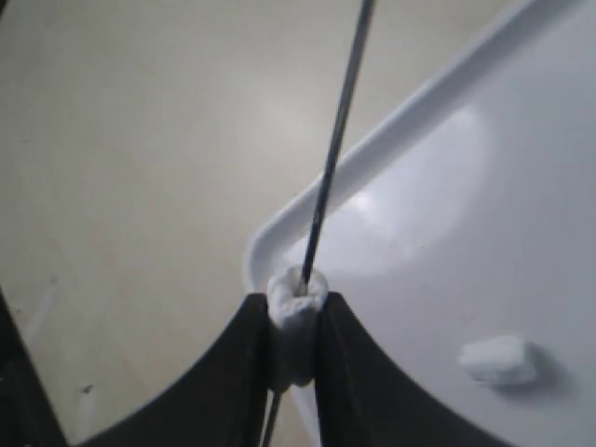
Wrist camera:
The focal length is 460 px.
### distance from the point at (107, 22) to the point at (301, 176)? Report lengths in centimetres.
31.7 centimetres.

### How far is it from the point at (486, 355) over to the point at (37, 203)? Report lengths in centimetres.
45.5 centimetres.

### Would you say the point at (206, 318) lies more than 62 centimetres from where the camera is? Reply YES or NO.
NO.

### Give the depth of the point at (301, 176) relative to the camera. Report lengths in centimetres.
28.7 centimetres.

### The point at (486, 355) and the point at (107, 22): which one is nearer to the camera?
The point at (486, 355).

